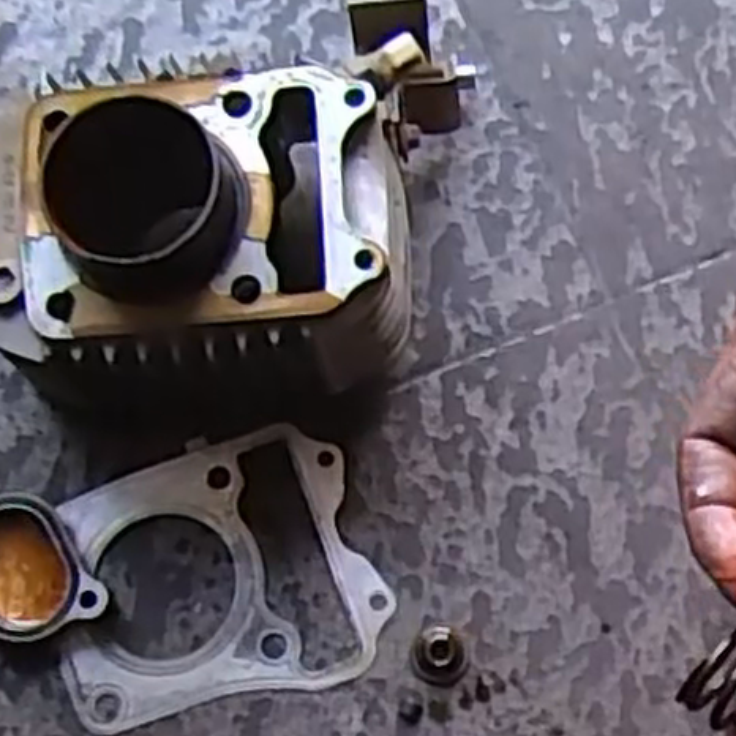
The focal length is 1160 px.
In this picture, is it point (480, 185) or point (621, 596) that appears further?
point (480, 185)

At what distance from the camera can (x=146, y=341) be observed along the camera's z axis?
0.388m

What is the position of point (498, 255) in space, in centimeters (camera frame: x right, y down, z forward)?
(5.2, -4.5, 46.1)

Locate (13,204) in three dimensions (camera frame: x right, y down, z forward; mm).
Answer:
(-121, -56, 409)

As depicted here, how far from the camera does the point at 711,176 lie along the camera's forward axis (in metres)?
0.468

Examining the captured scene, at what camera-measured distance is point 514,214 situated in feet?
1.532

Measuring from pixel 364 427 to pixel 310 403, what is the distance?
0.073ft

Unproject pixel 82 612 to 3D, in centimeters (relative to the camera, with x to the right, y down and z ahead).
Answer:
(-10.1, 8.7, 41.4)

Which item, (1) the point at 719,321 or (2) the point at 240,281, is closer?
(2) the point at 240,281

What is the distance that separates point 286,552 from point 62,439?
96mm

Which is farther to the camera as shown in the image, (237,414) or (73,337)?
(237,414)

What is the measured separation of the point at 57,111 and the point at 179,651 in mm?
194

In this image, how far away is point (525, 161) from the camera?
474 millimetres

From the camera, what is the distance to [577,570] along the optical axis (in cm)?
42.1

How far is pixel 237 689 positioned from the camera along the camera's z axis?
1.354 ft

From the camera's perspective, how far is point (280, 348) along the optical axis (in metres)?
0.390

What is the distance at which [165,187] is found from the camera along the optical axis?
45.6 cm

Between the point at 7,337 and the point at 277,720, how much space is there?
162 mm

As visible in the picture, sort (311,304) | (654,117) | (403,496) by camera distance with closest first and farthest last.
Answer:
1. (311,304)
2. (403,496)
3. (654,117)

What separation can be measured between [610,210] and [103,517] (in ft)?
0.756

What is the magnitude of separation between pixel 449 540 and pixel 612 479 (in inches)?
2.59

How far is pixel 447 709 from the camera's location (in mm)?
408

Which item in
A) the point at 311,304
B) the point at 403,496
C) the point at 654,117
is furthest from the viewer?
the point at 654,117
